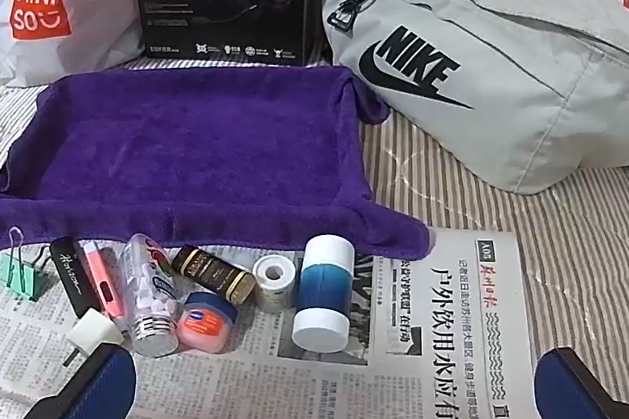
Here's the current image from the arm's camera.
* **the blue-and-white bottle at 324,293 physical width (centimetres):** 3.6
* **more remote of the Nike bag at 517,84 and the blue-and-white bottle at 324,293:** Nike bag
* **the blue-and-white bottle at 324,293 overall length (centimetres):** 8.1
